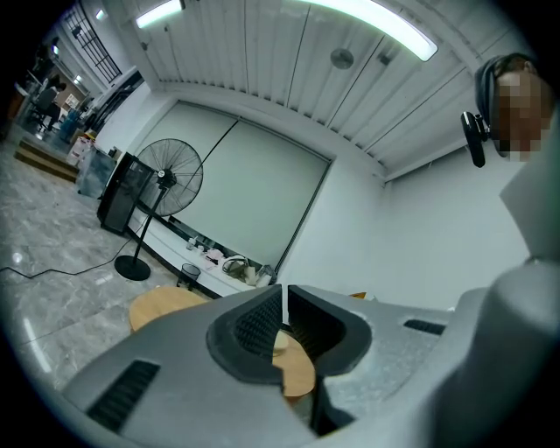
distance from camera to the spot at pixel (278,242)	1.8 m
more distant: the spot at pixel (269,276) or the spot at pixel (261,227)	the spot at pixel (261,227)
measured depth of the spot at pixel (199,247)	1.5 m
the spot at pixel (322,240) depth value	1.6 m
